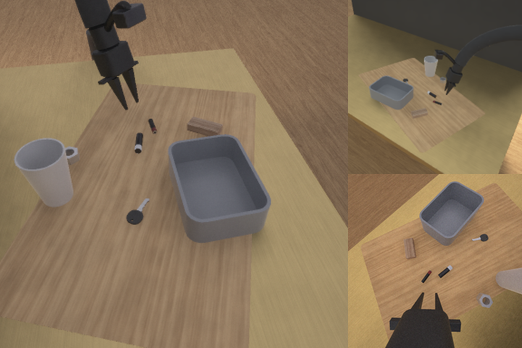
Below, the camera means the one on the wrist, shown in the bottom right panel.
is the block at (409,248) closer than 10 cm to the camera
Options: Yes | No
No
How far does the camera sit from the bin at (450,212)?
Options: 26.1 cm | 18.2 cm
26.1 cm
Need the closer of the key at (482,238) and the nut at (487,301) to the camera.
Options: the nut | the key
the nut
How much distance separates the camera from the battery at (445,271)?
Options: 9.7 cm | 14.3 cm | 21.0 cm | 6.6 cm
21.0 cm
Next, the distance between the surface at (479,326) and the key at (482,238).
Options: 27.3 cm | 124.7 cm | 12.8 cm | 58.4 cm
27.3 cm
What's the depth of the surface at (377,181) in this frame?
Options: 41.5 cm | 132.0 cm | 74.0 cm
132.0 cm
